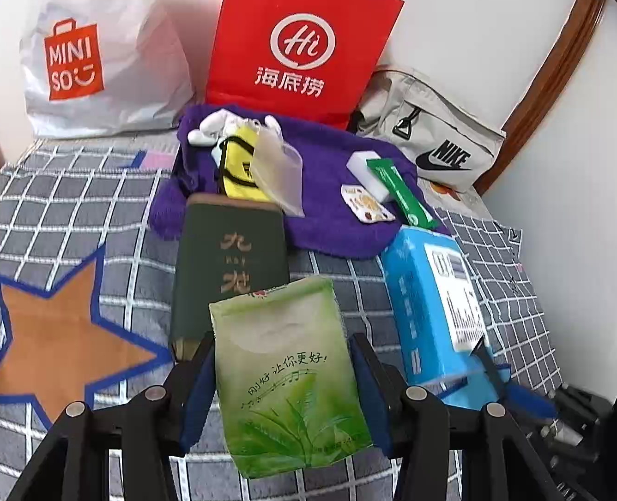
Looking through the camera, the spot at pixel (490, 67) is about 0.450 m away.
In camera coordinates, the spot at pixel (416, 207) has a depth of 0.361 m.
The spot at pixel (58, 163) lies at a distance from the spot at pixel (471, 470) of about 0.432 m.
